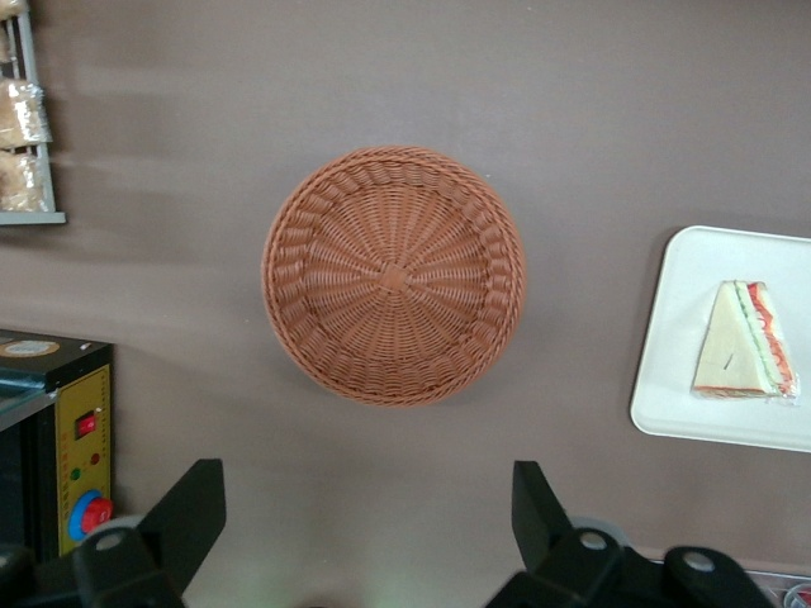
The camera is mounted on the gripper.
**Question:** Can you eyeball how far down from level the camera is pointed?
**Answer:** 79 deg

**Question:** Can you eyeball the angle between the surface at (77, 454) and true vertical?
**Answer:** 2 deg

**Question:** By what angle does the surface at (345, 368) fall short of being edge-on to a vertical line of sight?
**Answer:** 38 deg

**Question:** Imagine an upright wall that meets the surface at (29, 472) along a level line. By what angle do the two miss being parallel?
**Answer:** 46 deg

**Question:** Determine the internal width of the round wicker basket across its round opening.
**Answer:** 27.5 centimeters

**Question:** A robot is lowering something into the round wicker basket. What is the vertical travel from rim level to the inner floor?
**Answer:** 4.6 centimeters

